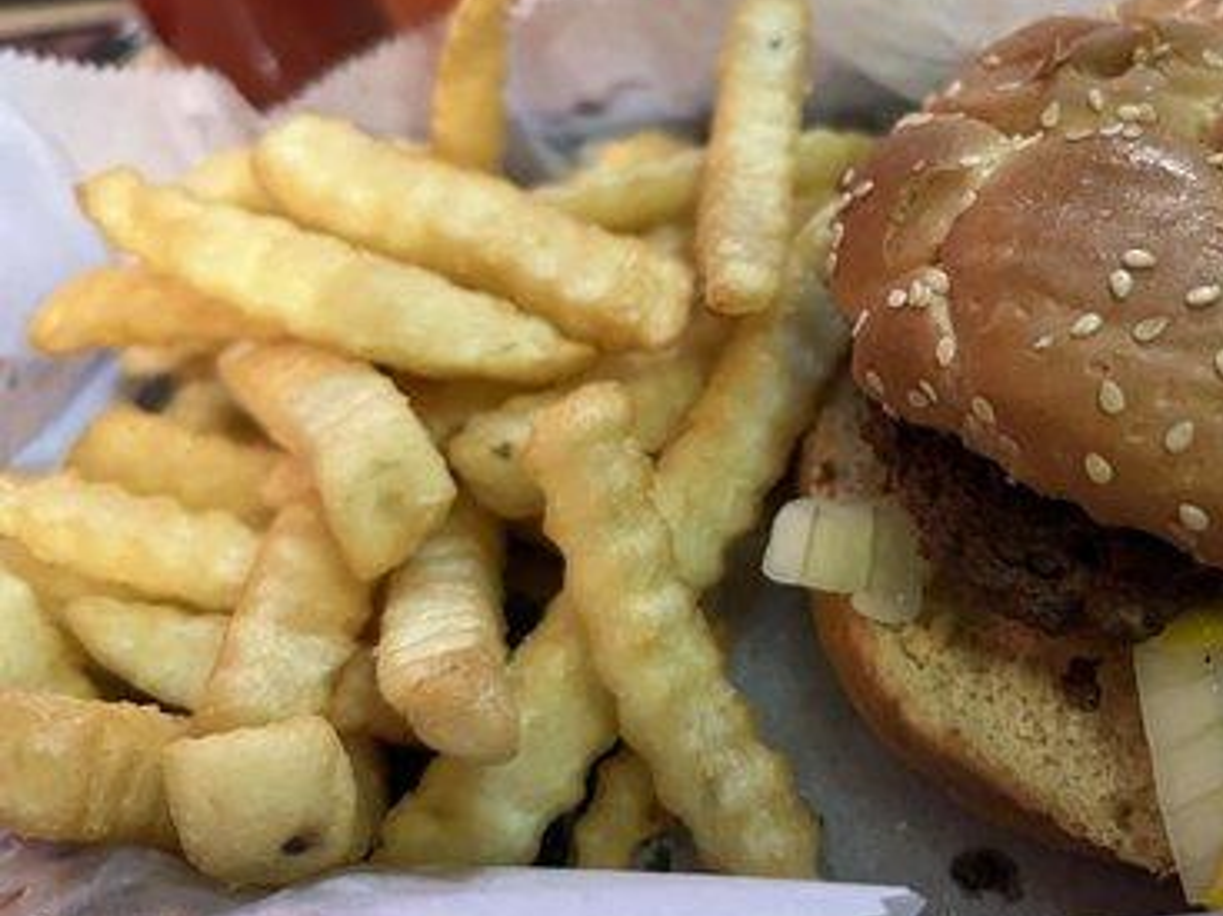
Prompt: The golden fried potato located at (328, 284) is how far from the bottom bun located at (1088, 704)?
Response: 5.0 inches

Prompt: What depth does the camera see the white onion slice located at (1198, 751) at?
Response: 13.6 inches

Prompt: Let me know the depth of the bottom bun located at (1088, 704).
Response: 14.1 inches

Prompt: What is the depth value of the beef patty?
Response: 13.9 inches

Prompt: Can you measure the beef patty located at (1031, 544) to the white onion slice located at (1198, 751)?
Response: 1.4 inches

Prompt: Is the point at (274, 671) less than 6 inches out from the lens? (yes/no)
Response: no

